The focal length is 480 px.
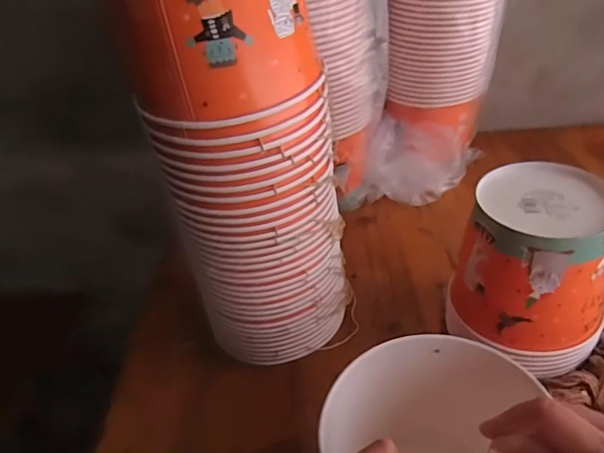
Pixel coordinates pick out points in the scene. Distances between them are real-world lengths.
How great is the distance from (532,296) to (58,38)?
1.12 metres

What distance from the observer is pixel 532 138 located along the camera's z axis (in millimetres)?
890

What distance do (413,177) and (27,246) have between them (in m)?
0.83

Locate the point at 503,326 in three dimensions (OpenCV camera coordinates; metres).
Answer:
(0.199, 0.099, 0.458)

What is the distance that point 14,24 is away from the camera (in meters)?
1.07

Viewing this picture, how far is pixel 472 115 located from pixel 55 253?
909 mm

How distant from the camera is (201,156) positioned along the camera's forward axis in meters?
0.40

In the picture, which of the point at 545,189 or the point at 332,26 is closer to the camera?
the point at 545,189

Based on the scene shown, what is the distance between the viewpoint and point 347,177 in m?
0.71

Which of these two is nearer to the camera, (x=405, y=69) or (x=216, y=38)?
(x=216, y=38)

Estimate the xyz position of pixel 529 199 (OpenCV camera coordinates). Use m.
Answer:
(0.222, -0.026, 0.458)

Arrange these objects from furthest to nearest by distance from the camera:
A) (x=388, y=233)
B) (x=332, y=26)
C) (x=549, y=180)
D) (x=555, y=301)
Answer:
(x=388, y=233) > (x=332, y=26) > (x=549, y=180) > (x=555, y=301)

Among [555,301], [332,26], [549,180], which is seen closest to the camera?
[555,301]

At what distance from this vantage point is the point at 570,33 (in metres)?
0.80

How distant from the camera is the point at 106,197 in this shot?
1.19 m

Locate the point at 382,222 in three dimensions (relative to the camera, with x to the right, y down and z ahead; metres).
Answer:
(0.121, -0.006, 0.712)

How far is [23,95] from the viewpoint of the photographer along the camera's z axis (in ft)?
3.58

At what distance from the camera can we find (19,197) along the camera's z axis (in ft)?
3.53

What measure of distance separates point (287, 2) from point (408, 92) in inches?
15.86

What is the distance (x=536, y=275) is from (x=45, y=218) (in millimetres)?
1034

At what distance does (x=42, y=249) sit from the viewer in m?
1.08

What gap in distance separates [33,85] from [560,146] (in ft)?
3.58

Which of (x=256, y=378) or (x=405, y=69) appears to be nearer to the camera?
(x=256, y=378)
